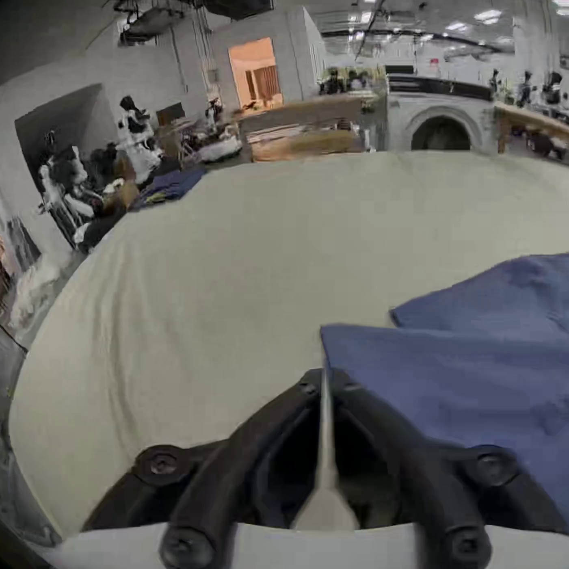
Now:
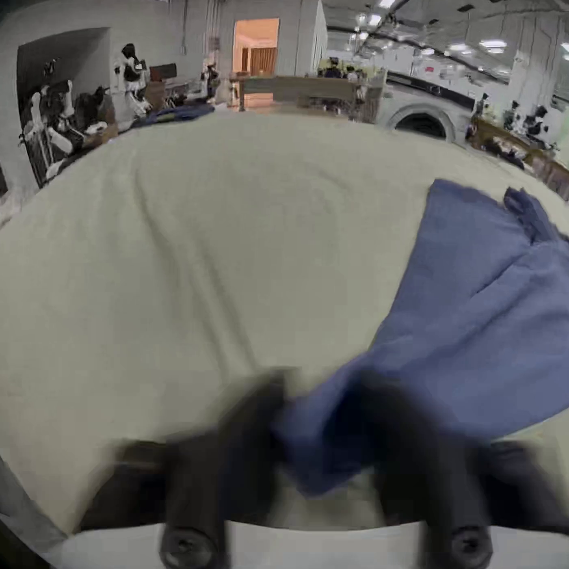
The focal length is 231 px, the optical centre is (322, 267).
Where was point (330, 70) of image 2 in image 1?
[332, 82]
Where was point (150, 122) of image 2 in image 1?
[140, 205]
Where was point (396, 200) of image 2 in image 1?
hidden
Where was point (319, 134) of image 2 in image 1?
[312, 207]
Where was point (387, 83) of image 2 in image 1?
[392, 91]
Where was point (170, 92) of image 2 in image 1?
[181, 134]
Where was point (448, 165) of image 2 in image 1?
[485, 216]
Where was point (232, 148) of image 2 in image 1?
[204, 269]
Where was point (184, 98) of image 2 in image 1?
[195, 138]
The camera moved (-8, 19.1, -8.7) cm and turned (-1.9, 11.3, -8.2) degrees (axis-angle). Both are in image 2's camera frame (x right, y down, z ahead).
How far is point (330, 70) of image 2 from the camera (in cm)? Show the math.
In image 1: (332, 82)
Lens distortion: too large to triangulate
Depth ≈ 188.6 cm
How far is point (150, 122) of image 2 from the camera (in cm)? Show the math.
In image 1: (140, 205)
Lens distortion: too large to triangulate
Depth ≈ 56.3 cm
